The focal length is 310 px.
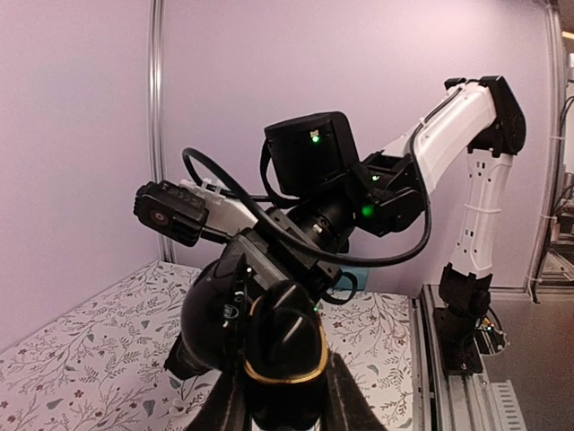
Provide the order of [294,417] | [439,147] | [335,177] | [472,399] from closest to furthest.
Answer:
[294,417], [335,177], [439,147], [472,399]

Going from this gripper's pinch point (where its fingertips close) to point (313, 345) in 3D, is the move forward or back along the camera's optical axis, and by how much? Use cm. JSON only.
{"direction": "back", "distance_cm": 1.7}

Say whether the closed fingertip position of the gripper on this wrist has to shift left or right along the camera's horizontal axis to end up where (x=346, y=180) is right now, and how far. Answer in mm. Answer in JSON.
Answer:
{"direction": "right", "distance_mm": 53}

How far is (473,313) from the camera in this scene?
417mm

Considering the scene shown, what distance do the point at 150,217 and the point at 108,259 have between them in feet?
2.001

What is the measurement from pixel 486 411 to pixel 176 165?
2.930ft

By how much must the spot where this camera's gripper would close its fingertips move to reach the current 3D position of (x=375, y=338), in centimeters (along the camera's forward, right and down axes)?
(41.6, 16.5, 17.9)

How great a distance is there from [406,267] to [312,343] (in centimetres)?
69.1

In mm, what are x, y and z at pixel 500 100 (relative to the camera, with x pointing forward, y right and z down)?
(311, 281, -144)

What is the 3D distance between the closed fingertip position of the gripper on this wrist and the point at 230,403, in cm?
3.0

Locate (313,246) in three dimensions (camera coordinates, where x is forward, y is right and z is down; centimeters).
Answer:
(19.0, 1.8, 2.2)

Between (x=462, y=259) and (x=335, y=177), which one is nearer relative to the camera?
(x=335, y=177)

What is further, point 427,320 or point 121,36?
point 121,36

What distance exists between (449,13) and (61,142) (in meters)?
0.899

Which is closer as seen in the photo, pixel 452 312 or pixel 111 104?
pixel 452 312

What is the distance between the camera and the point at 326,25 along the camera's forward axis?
0.611 m

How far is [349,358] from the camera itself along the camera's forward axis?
0.461 m

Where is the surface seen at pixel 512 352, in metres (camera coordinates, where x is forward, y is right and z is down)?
(0.404, 0.410, 0.253)

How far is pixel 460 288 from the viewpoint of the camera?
42.1 centimetres

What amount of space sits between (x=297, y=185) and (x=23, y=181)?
564mm

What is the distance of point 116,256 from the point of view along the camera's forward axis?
0.714m

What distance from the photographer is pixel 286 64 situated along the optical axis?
66.4 cm

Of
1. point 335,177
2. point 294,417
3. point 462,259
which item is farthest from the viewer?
point 462,259

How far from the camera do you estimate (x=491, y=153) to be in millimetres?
362

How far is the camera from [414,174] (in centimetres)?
27.2

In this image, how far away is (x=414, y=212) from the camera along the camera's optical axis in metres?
0.265

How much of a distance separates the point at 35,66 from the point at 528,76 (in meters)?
1.054
